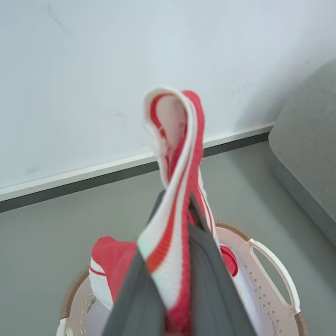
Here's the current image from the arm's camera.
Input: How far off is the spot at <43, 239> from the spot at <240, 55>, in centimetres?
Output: ~57.9 centimetres.
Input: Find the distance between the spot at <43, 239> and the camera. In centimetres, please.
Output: ~48.7 centimetres.
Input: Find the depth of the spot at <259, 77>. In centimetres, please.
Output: ~55.1 centimetres.
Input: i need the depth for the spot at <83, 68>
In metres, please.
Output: ~0.381 metres.
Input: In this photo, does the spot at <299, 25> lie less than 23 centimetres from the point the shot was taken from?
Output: No.
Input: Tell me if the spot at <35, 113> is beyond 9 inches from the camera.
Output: Yes.
